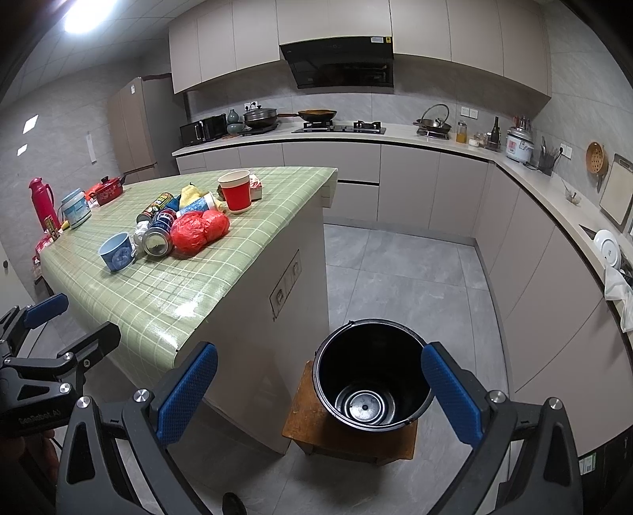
- How far does the camera sit from the low wooden stool seen at column 304, row 420?
- 0.56 meters.
- In this picture, how far from the camera is the empty black bucket seen at column 372, row 376?
- 0.59 meters.
- Of the point at column 224, row 125 and the point at column 422, row 113, which has the smaller depth?
- The point at column 422, row 113.
- camera to the point at column 336, row 220 distance pls
- 2.06 meters.
- What depth does the camera see the point at column 477, row 197 at?
- 1.49 meters.
- What's the depth to the point at column 188, row 366?
- 0.08 meters.
- how far the low wooden stool seen at column 304, row 420 from the empty black bucket seen at column 372, row 376
- 0.21 meters.
